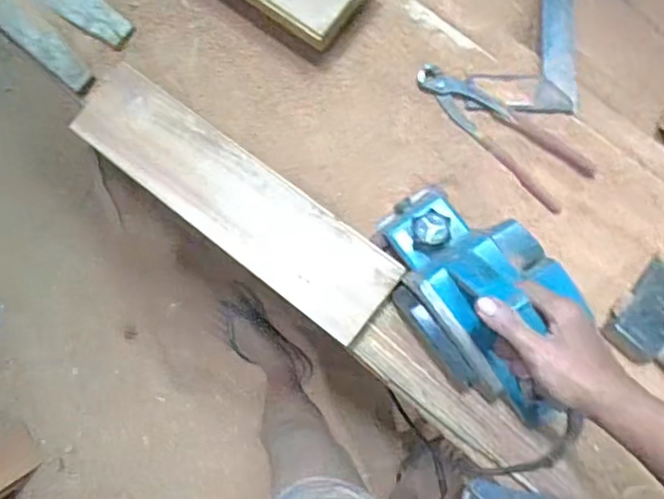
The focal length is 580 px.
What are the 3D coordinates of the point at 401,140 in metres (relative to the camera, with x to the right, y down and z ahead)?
(0.081, -0.132, 0.716)

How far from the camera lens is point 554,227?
2.291 feet

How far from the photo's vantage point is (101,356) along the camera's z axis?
131.5 cm

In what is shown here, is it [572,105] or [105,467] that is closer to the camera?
[572,105]

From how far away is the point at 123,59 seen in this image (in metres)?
0.719

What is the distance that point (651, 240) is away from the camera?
697 millimetres

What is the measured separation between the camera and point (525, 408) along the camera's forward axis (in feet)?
2.138

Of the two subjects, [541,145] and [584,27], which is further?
[584,27]

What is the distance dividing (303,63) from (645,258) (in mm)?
457

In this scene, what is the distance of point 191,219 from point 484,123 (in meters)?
0.365

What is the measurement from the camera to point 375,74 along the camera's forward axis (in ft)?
2.379

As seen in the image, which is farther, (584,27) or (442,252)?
(584,27)

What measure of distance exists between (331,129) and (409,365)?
0.296m

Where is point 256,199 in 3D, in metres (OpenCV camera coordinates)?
(-0.091, -0.059, 0.676)

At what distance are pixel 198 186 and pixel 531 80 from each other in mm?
414

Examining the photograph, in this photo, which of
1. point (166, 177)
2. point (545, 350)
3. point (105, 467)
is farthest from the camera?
point (105, 467)

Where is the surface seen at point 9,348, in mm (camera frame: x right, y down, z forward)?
(-767, 235, 1291)

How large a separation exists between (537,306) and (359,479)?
35.04 inches

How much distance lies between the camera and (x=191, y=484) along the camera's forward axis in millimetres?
1314

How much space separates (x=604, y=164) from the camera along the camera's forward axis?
710 millimetres

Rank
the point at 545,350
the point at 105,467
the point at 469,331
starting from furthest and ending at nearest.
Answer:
the point at 105,467, the point at 469,331, the point at 545,350

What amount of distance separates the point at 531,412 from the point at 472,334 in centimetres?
12.6

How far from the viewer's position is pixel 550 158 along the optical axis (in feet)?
2.314
